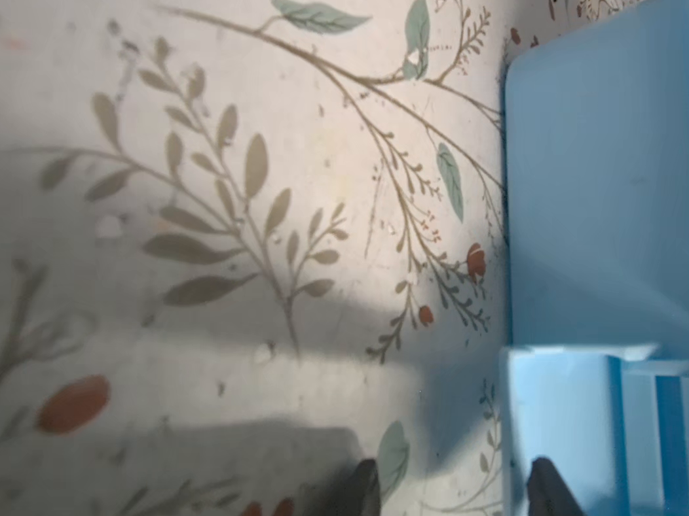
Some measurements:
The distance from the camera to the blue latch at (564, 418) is 3.9 in.
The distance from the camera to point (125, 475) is 2.9 in.
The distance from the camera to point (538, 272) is 5.4 in.
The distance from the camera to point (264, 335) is 3.5 in.
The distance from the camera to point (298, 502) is 3.6 in.
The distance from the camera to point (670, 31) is 4.4 in.
